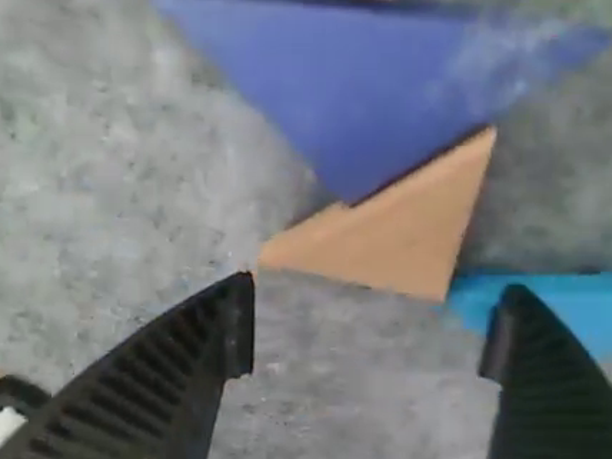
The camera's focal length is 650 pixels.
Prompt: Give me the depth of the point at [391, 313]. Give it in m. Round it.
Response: 0.14 metres

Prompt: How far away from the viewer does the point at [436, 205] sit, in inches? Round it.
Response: 5 inches

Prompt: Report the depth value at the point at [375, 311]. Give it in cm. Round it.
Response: 14 centimetres

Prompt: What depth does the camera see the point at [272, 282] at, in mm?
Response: 135 millimetres

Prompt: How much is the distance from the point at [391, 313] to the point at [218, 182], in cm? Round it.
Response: 5 centimetres

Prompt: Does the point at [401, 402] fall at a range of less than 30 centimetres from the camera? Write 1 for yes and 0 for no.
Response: 1

